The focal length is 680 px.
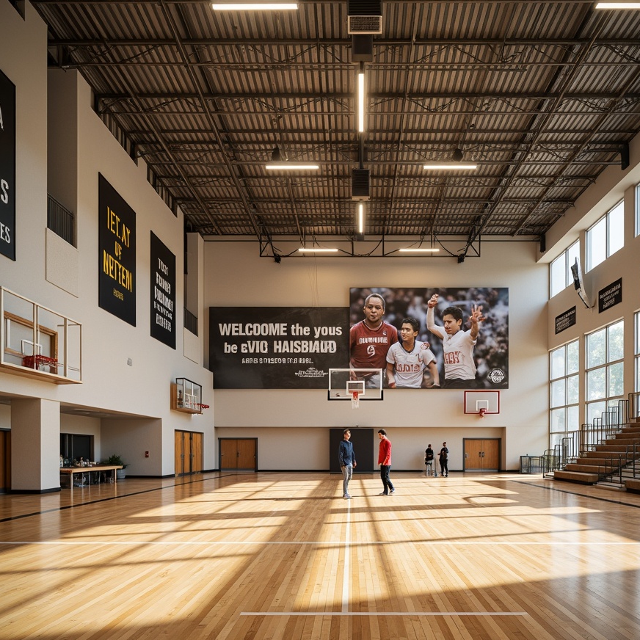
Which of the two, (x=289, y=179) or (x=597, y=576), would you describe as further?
(x=289, y=179)

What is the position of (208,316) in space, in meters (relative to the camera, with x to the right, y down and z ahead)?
(-5.57, -0.16, 34.17)

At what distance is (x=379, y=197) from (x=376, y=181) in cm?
173

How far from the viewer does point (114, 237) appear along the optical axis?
20.8 meters

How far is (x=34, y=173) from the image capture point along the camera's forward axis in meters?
15.7

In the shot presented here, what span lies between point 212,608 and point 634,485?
14.8m

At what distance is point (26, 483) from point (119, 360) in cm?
521

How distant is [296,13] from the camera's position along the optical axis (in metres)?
16.9

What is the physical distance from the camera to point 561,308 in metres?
31.7

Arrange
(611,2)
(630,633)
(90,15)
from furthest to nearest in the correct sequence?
(90,15) → (611,2) → (630,633)

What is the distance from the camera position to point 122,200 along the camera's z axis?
21636mm

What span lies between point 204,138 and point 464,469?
20462mm

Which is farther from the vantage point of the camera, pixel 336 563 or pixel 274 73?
pixel 274 73

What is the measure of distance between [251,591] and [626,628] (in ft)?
10.9

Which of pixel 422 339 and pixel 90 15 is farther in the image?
pixel 422 339

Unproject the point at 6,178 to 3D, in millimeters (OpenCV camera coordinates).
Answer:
(-6534, -2939, 14390)

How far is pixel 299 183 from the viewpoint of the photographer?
2822 cm

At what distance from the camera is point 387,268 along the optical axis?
34.3 m

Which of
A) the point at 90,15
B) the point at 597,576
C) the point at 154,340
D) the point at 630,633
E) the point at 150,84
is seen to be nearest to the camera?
the point at 630,633

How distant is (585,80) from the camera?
20080mm

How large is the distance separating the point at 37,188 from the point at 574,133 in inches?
691

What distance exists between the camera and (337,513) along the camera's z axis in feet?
44.3

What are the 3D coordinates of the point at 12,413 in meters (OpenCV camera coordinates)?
(-7.38, 2.25, 16.40)
